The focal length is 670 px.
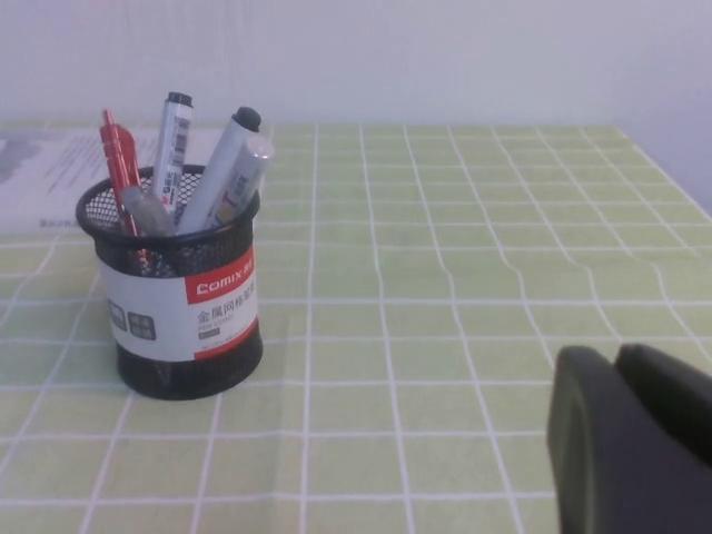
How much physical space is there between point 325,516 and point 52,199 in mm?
366

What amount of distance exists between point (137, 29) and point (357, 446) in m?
0.545

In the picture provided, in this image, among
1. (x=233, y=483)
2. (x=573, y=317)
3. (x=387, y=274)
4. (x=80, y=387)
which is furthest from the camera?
(x=387, y=274)

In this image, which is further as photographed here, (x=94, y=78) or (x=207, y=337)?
(x=94, y=78)

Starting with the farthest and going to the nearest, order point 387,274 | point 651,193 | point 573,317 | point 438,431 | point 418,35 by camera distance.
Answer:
point 418,35, point 651,193, point 387,274, point 573,317, point 438,431

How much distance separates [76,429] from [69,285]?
0.143 metres

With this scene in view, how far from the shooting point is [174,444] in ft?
1.098

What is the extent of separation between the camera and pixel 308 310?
1.422 ft

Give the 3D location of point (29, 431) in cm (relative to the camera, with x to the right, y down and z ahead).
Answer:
(-16.0, 7.9, 34.1)

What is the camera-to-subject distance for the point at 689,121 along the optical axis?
0.758 metres

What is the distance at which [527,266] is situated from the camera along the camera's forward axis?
0.487 meters

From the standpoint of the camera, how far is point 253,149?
0.310 metres

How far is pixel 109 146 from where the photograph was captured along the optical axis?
1.167ft

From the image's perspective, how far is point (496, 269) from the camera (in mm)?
481

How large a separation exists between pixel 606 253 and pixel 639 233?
49 millimetres

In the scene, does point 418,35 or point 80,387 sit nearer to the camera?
point 80,387

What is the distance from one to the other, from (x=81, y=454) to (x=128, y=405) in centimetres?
3.7

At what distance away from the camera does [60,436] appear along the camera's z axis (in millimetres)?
338

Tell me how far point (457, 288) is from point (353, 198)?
6.24 inches

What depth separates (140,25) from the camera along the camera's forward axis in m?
0.696

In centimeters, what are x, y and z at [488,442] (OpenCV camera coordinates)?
(7.1, 8.4, 33.8)

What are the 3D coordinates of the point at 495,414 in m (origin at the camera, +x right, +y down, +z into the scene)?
(0.078, 0.074, 0.355)

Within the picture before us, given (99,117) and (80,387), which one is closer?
(80,387)
